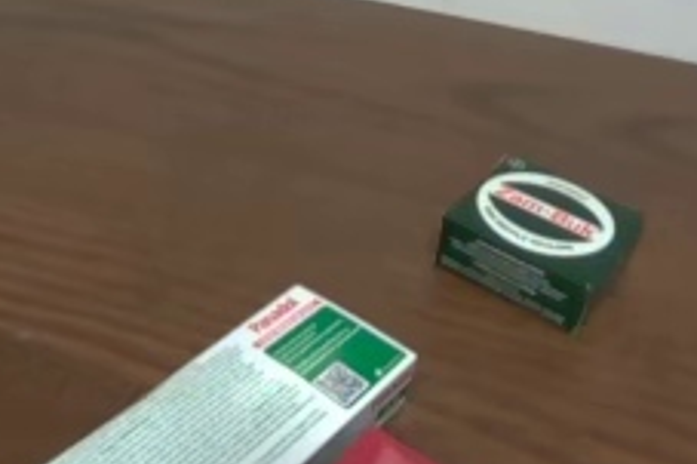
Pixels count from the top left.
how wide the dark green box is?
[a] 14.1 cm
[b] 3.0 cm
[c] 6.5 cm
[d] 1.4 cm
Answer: c
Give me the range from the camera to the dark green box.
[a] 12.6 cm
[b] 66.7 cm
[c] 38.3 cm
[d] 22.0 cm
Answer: c
